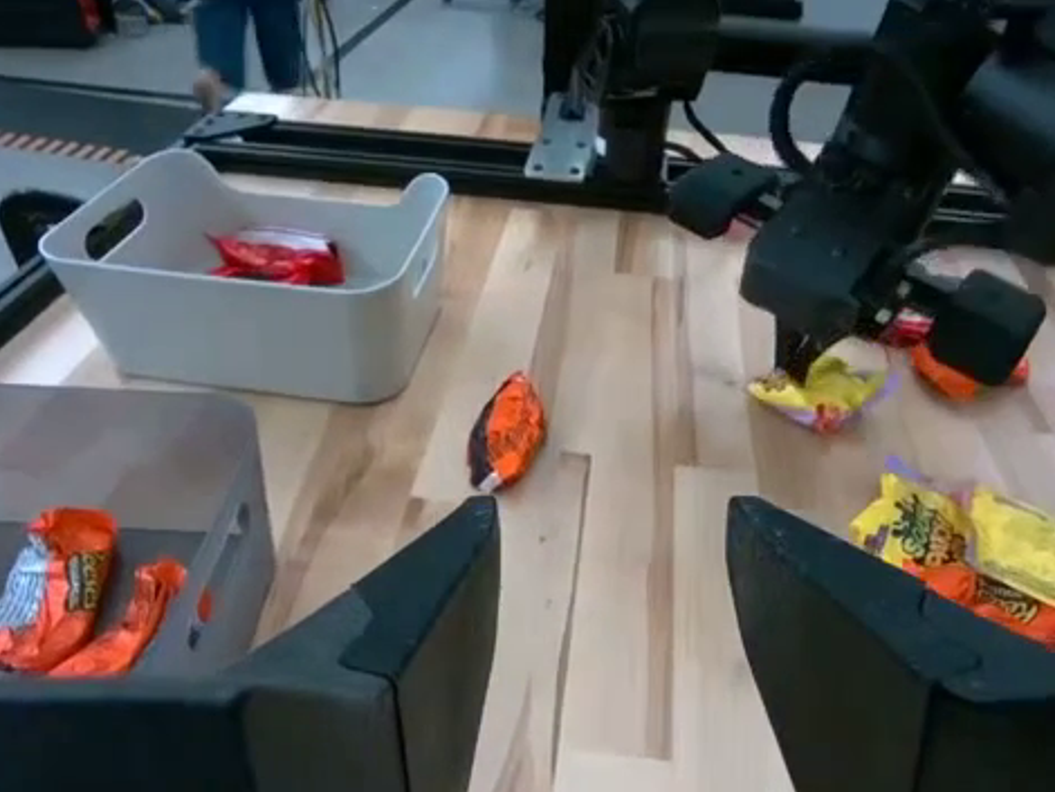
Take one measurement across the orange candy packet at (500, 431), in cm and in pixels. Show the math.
Real size ≈ 3.5 cm
Edges: (479, 419), (535, 452)
Size in the image = sqrt((535 - 479)^2 + (452 - 419)^2) = 65 px
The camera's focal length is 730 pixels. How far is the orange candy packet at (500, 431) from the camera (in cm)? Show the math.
Distance = focal length * real size / size in the image = 730 * 3.5 / 65 = 39.3 cm
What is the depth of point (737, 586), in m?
0.101
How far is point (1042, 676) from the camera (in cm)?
5.7
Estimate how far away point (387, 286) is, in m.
0.354
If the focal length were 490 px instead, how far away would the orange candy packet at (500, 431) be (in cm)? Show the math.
Distance = focal length * real size / size in the image = 490 * 3.5 / 65 = 26.4 cm
